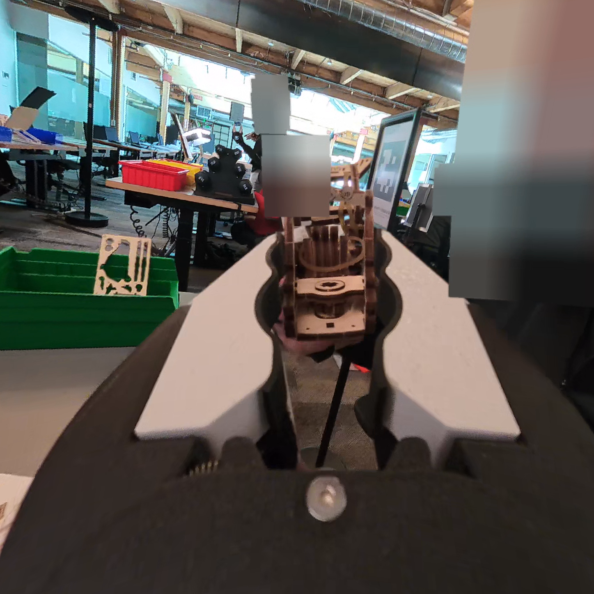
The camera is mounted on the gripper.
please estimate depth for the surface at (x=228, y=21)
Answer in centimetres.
353.6 cm.

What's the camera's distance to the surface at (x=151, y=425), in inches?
2.7 in.

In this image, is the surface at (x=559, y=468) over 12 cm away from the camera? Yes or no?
No.

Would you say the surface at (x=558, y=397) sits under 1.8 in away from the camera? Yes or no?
No.

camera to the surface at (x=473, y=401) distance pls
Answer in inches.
2.6 in.

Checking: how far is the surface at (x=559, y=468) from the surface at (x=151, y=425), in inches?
2.9 in.

